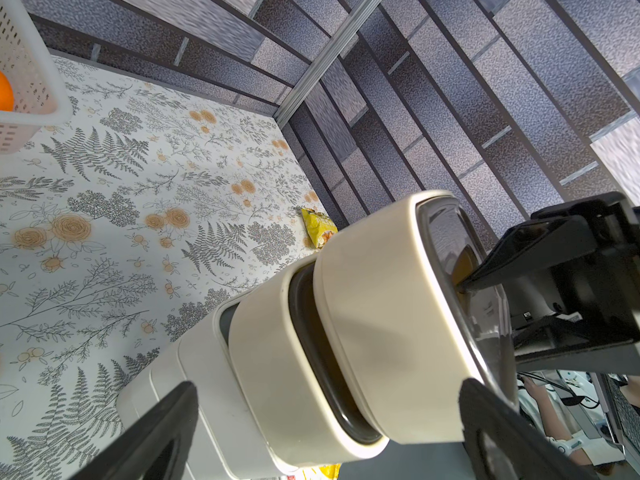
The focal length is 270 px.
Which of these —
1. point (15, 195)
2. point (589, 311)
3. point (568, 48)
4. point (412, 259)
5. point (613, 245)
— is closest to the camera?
point (412, 259)

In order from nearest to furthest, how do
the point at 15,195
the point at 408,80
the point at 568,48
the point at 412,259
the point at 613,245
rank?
the point at 412,259
the point at 613,245
the point at 15,195
the point at 568,48
the point at 408,80

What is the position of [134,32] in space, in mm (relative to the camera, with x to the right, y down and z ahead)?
(-374, -393, 550)

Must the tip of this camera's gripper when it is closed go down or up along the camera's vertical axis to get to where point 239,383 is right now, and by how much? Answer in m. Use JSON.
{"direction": "down", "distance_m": 0.037}

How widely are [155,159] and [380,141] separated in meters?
0.609

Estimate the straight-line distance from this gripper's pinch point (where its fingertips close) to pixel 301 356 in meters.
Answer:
0.050

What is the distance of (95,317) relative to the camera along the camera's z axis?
34.1 centimetres

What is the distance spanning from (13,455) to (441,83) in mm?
963

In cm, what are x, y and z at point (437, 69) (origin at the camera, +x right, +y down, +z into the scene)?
(31.9, -43.4, 72.4)

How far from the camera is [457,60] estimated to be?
695mm

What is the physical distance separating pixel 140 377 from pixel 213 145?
20.43 inches

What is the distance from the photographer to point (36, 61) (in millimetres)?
339

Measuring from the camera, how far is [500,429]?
72mm

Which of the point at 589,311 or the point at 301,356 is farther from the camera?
the point at 589,311

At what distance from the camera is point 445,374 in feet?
0.400

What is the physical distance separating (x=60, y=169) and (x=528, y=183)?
920 mm

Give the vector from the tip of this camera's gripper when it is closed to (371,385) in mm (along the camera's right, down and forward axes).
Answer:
(25, 20, 43)

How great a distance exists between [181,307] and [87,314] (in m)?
0.110

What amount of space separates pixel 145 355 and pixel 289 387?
0.998 feet

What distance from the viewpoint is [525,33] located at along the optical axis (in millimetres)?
614

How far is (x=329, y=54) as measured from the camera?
0.871 m

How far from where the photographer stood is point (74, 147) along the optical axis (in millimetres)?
424

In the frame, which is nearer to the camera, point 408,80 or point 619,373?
point 619,373

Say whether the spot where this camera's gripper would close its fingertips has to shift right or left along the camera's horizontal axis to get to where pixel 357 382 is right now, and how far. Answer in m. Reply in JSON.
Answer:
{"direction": "right", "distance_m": 0.018}

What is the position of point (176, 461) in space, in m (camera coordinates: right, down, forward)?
(-0.045, 0.065, 0.086)

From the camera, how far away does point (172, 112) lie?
0.612 m

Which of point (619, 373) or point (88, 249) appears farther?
point (88, 249)
